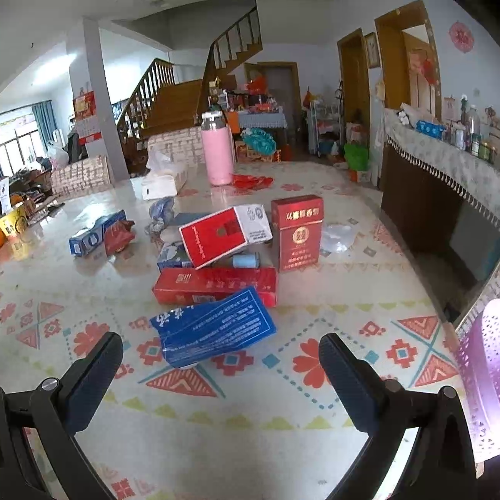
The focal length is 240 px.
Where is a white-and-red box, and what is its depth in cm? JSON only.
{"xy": [217, 235], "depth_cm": 23.8}
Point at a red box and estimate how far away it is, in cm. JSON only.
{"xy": [299, 215], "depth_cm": 23.7}
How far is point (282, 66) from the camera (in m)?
3.36
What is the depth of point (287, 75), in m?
3.49
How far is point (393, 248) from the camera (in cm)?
28.6
